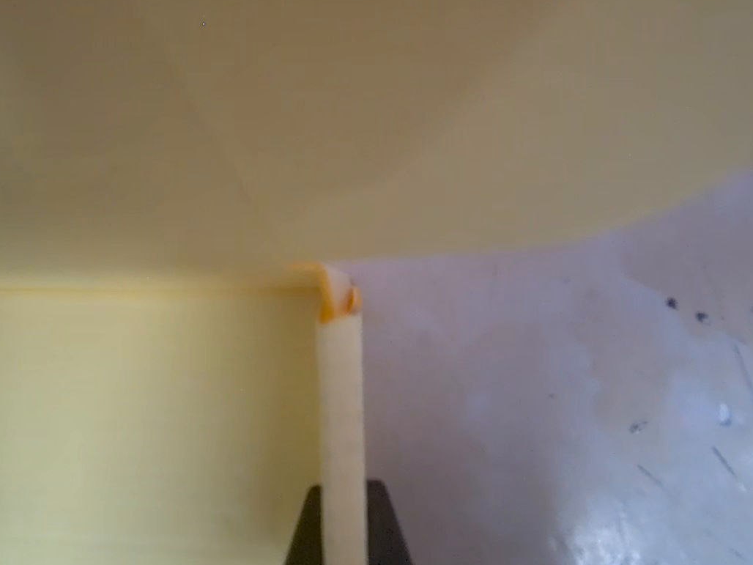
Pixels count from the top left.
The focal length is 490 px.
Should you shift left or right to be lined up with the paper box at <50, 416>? Left.
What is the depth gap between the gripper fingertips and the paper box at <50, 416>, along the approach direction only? 2.0cm.
